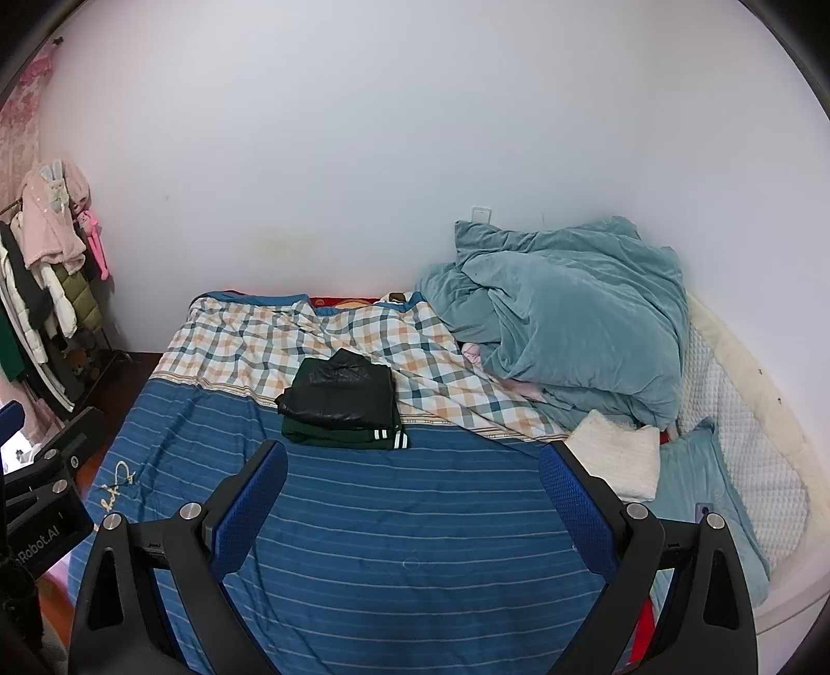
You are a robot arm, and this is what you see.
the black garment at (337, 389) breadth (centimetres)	29.3
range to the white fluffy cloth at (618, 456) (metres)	0.689
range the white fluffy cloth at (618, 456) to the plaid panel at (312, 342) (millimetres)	1007
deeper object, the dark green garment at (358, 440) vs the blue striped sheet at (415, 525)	dark green garment
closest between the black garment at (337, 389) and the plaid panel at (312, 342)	black garment
